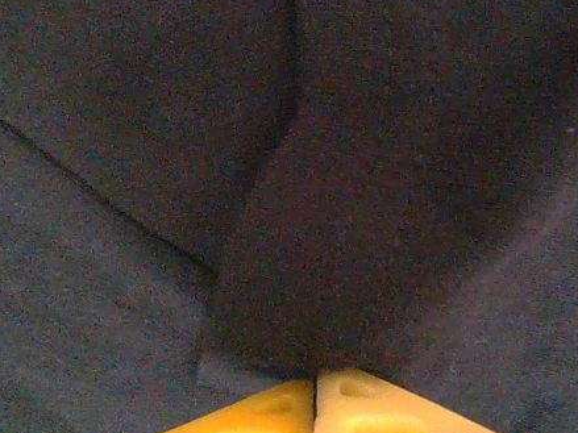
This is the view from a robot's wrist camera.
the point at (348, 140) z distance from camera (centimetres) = 8.7
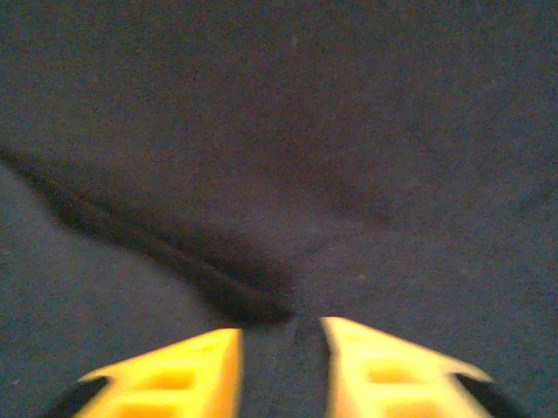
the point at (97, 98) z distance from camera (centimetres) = 12.7
